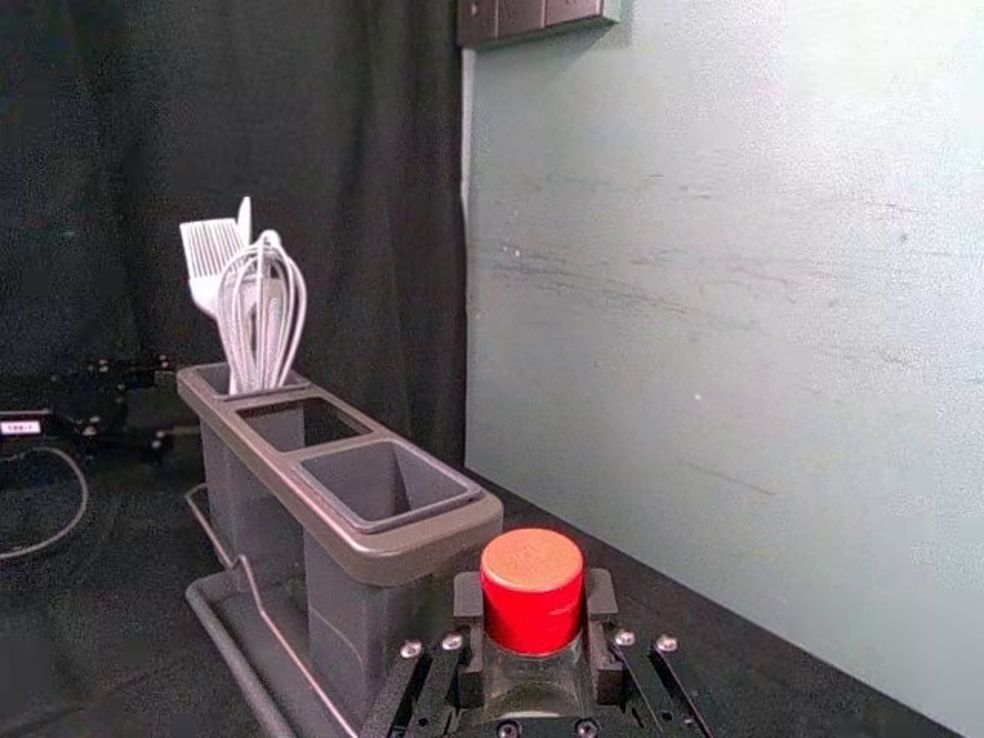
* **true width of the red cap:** 23 mm
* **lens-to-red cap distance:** 143 mm
